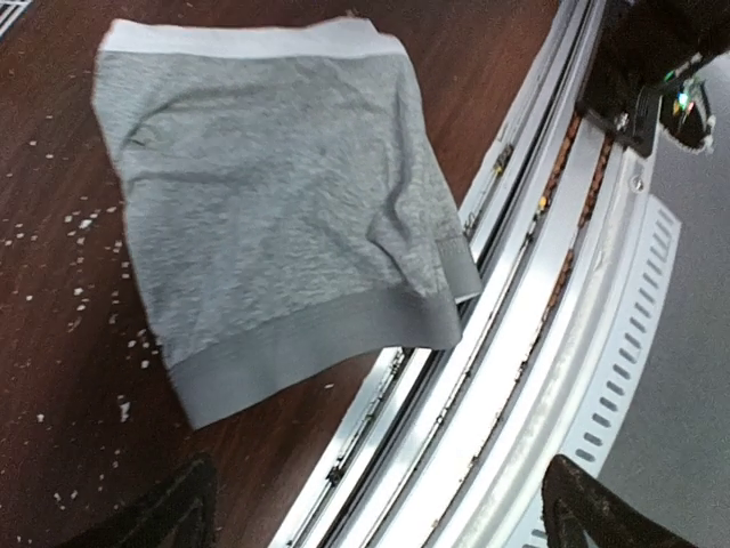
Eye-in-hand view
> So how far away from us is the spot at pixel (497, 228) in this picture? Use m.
~0.216 metres
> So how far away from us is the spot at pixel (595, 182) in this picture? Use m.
~0.227 metres
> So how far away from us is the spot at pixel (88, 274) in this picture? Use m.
~0.176 metres
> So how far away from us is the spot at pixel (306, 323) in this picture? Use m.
~0.179 metres
